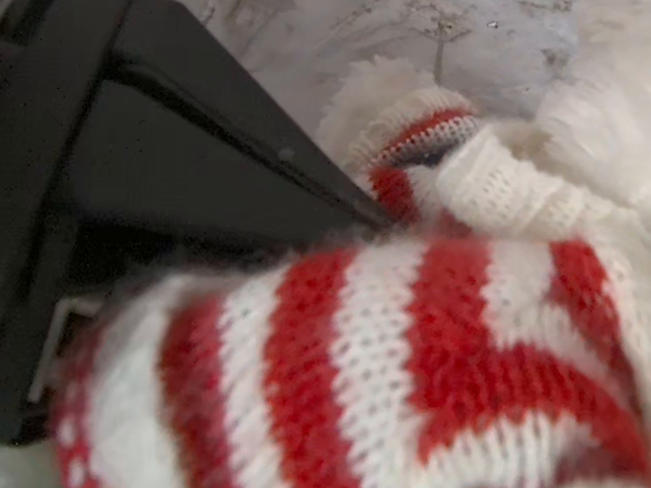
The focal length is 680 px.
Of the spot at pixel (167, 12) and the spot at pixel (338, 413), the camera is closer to the spot at pixel (338, 413).
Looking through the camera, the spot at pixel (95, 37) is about 11.4 cm away.
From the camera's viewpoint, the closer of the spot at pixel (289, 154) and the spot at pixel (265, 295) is the spot at pixel (265, 295).
